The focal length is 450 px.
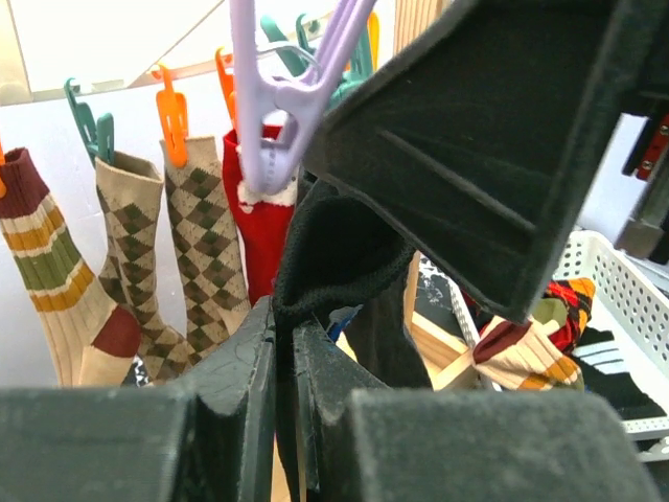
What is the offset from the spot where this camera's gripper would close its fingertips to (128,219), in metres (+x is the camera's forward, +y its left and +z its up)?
(0.195, 0.147, 0.044)

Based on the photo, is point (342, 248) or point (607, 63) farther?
point (342, 248)

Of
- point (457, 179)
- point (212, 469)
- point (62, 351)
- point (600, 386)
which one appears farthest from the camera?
point (600, 386)

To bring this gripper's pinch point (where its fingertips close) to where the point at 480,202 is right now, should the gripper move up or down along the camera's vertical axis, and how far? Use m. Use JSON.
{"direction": "up", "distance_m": 0.030}

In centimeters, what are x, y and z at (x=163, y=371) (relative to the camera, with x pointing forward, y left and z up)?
(45.7, 17.9, -12.7)

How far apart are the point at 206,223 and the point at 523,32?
322 mm

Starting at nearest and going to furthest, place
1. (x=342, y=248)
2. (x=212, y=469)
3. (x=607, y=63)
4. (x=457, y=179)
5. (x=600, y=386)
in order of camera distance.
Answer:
1. (x=212, y=469)
2. (x=607, y=63)
3. (x=457, y=179)
4. (x=342, y=248)
5. (x=600, y=386)

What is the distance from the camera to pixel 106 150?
32.6cm

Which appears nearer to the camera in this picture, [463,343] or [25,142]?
[25,142]

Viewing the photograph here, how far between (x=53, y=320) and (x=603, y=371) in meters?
0.579

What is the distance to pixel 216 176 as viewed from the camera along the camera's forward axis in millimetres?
352

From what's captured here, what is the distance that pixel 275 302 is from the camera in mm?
122

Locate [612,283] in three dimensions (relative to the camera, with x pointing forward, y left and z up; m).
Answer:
(0.615, -0.357, -0.043)

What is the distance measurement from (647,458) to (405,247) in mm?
461

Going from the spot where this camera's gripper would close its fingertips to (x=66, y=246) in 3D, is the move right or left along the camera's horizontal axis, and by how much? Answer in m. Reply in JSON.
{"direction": "left", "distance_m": 0.203}

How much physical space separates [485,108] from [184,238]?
1.083 feet

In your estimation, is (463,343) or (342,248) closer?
(342,248)

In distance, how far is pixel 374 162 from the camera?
11.8 cm

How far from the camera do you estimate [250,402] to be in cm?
6.7

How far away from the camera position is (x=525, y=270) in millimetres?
96

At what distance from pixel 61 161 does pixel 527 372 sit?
0.542 m

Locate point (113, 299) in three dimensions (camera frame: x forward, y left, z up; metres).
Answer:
(0.393, 0.201, -0.044)

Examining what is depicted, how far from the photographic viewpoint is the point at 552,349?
17.55 inches

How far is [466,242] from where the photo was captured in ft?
0.348

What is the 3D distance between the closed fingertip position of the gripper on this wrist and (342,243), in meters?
0.029

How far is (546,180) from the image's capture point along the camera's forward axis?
0.089 meters

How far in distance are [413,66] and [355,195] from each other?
1.56 inches
